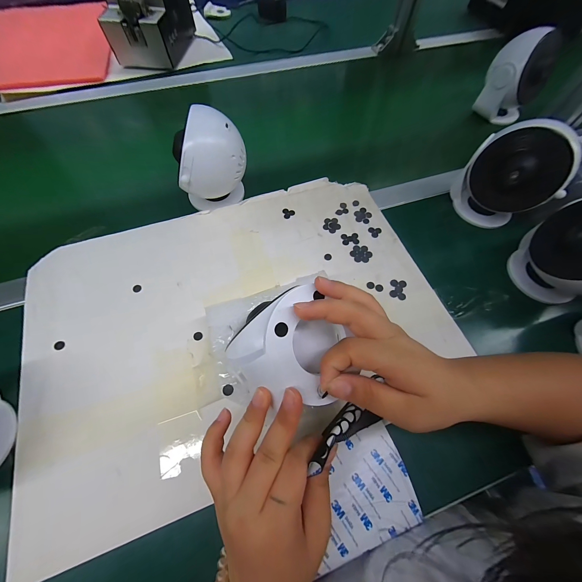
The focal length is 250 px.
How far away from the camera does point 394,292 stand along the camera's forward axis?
331 mm

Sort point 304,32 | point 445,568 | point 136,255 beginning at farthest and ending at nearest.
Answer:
point 304,32, point 136,255, point 445,568

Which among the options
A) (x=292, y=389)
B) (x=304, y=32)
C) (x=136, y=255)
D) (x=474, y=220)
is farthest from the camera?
(x=304, y=32)

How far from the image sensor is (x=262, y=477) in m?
0.152

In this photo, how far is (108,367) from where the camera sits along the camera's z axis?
287mm

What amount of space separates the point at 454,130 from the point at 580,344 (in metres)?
0.570

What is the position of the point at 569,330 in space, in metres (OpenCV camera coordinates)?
(0.345, 0.049, 0.311)

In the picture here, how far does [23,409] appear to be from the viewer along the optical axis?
266 mm

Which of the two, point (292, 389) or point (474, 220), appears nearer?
point (292, 389)

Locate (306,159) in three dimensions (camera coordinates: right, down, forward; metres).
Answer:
(0.069, -0.578, 1.107)

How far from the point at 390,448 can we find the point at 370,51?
84.3cm

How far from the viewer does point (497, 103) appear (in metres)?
0.479

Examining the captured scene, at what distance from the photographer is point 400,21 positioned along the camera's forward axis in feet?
1.901

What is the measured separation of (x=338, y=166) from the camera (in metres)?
0.987

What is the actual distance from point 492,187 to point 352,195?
0.184 meters

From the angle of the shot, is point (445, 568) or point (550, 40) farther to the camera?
point (550, 40)

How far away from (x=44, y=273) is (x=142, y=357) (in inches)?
7.24

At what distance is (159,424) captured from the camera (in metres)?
0.262

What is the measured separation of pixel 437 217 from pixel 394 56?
508 mm

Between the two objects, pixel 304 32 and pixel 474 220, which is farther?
pixel 304 32

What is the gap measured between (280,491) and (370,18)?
1.067m

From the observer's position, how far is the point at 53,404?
0.268 meters

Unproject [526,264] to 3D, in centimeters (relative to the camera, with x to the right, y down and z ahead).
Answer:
(32.1, -3.6, 34.3)
